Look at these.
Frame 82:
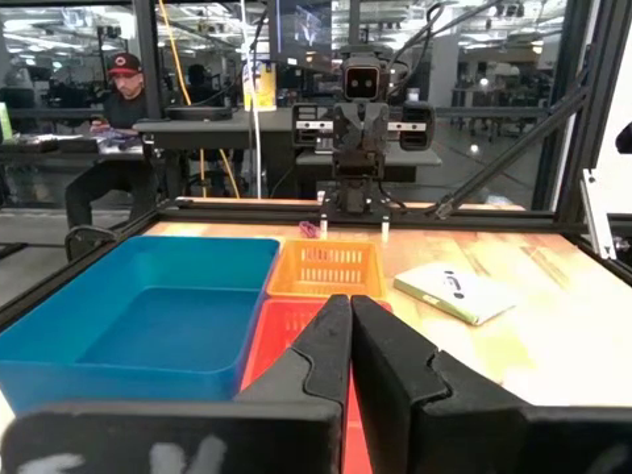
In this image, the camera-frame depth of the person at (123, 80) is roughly 83.0 inches.
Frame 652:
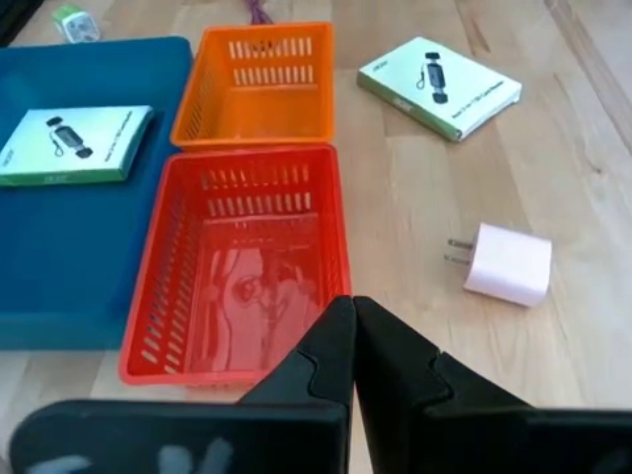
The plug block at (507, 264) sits 10.0 inches from the camera.
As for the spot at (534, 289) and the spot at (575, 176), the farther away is the spot at (575, 176).
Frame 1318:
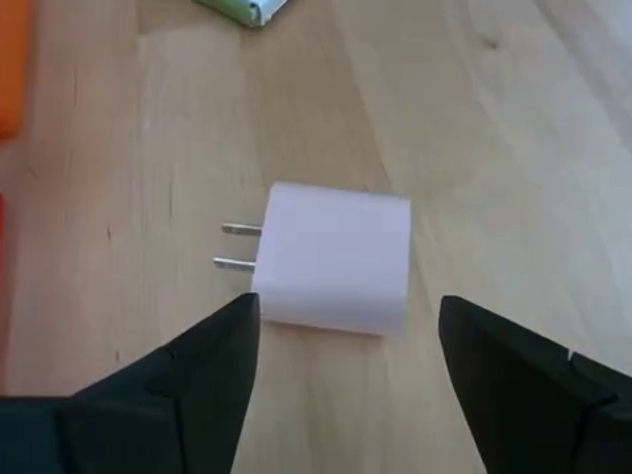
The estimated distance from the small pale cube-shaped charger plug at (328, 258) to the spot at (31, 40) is 7.4 inches.
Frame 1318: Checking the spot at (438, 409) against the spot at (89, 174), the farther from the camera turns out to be the spot at (89, 174).
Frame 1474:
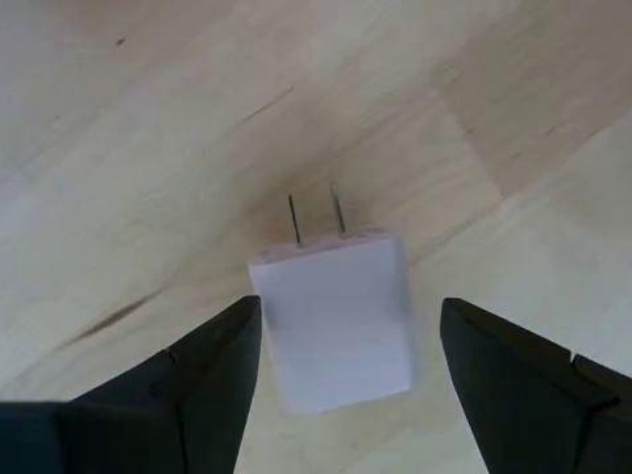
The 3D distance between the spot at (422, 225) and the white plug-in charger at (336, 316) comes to 1.8 inches.
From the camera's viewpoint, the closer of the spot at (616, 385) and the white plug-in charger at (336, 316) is the spot at (616, 385).
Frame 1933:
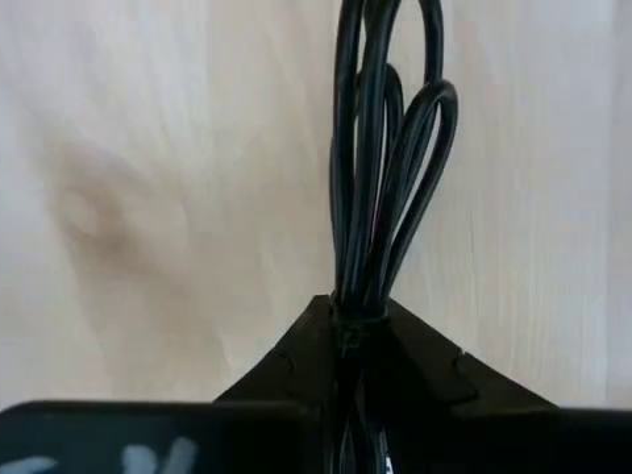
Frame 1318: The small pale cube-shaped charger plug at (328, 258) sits 4.7 inches from the camera.
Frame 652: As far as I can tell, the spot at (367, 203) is 12.5 inches from the camera.
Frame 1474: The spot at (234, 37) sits 4.7 inches from the camera.
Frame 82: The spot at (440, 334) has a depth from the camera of 17.0 inches.
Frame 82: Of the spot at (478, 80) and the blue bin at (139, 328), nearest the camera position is the blue bin at (139, 328).
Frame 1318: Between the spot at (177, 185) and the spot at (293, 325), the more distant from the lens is the spot at (177, 185).
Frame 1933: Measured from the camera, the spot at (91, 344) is 5.6 inches away.
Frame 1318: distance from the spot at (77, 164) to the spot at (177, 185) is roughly 1.7 inches
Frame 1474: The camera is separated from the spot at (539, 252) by 5.6 inches.
